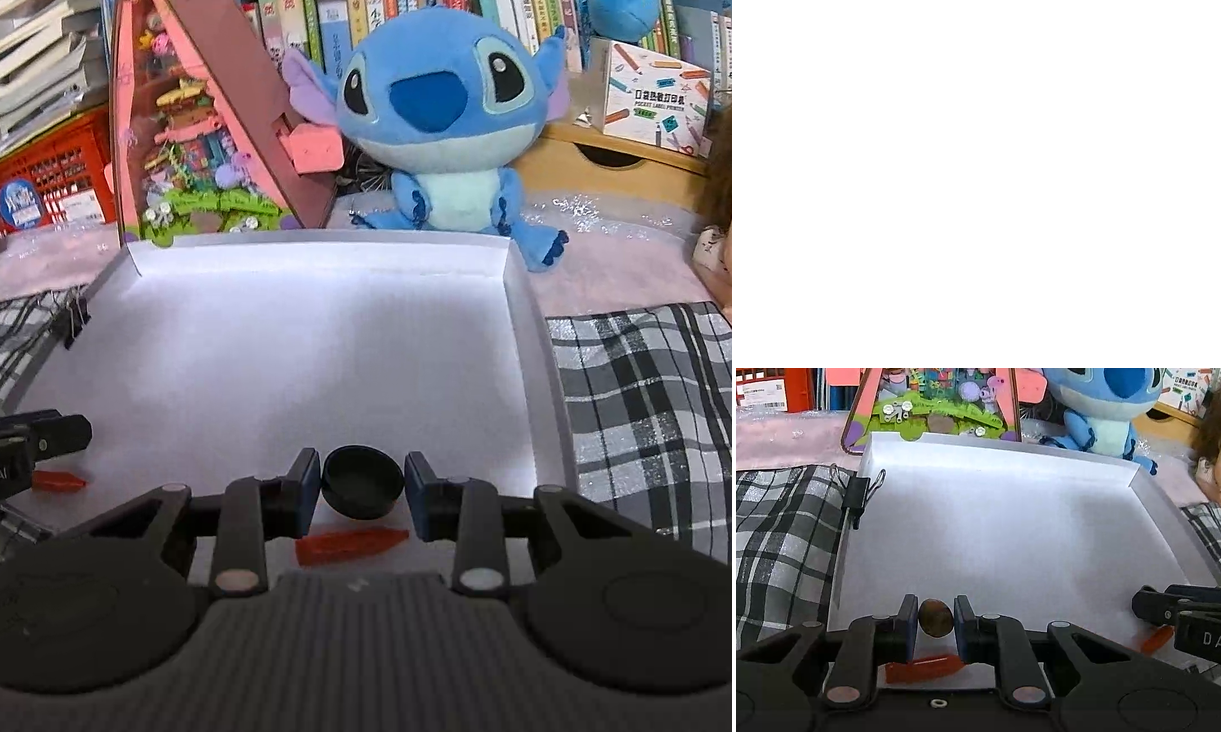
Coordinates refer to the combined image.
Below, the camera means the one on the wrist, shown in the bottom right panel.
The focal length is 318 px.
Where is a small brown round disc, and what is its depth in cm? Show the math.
Location: (935, 620)
Edge pixels: (935, 599), (935, 638)
Span in pixels = 638 - 599 = 39 px
True span: about 1.9 cm
Depth = focal length * true span / span in pixels = 318 * 1.9 / 39 = 15.5 cm
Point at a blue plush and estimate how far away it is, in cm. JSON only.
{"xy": [1105, 378], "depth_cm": 25.5}
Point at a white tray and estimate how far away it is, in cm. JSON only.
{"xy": [999, 446], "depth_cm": 28.4}
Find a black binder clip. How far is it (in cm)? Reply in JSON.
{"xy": [858, 496], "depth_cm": 20.3}
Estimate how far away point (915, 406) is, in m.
0.286
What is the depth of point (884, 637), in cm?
9.5
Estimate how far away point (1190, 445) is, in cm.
41.2
